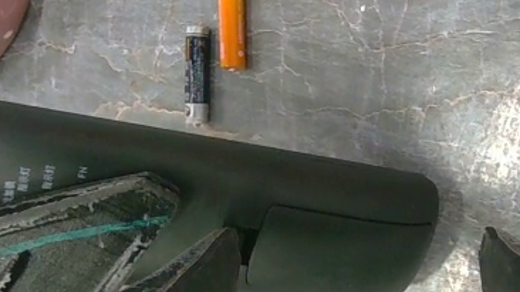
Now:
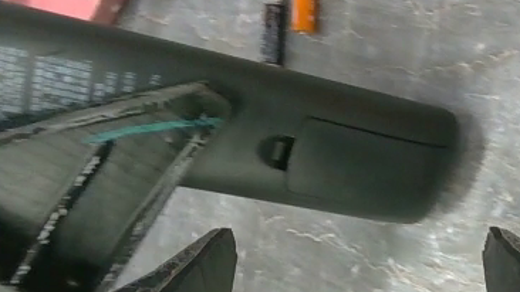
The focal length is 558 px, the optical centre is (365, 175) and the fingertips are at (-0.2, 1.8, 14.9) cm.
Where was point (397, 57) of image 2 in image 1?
[340, 98]
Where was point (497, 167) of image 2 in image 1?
[458, 220]
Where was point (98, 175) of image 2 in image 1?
out of view
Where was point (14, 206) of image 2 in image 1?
out of view
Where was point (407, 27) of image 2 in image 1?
[350, 65]
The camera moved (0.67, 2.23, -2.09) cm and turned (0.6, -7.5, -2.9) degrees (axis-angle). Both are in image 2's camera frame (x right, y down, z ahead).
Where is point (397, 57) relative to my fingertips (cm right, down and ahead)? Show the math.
In image 1: (340, 98)
Lens distortion: small
With the camera's turn undone = (340, 98) rotated by (-0.6, 7.5, 2.9) degrees = (417, 104)
Parallax in y = 104 - 57 = 47 px
Pixels from centre = 104 - 175 = -71 px
Depth = (focal length · move down - pixels from centre · move ahead) / parallax = (558 · 2.23 - (-71) · (-2.09)) / 47 = (1244.34 - 148.39) / 47 = 1095.95 / 47 = 23.3 cm
Right of the camera = (x - centre x) · depth / focal length = (397 - 365) · 23.3 / 558 = 1.3 cm
Down from the camera = (y - centre y) · depth / focal length = (57 - 175) · 23.3 / 558 = -4.9 cm
From the fingertips = (right, down, depth) - fingertips = (1.3, -4.9, 23.3) - (-0.2, 1.8, 14.9) = (1.5, -6.7, 8.4) cm
Would closing now pinch that exact spot? no
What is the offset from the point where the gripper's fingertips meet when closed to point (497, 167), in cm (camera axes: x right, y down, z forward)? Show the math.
In image 1: (458, 220)
Lens distortion: small
With the camera's turn undone = (458, 220) rotated by (-0.6, 7.5, 2.9) degrees = (533, 234)
Parallax in y = 234 - 167 = 67 px
Pixels from centre = 234 - 175 = 59 px
Depth = (focal length · move down - pixels from centre · move ahead) / parallax = (558 · 2.23 - 59 · (-2.09)) / 67 = (1244.34 - (-123.31)) / 67 = 1367.65 / 67 = 20.4 cm
Right of the camera = (x - centre x) · depth / focal length = (497 - 365) · 20.4 / 558 = 4.8 cm
Down from the camera = (y - centre y) · depth / focal length = (167 - 175) · 20.4 / 558 = -0.3 cm
From the fingertips = (right, down, depth) - fingertips = (4.8, -0.3, 20.4) - (-0.2, 1.8, 14.9) = (5.0, -2.1, 5.5) cm
Would closing now pinch that exact spot? no
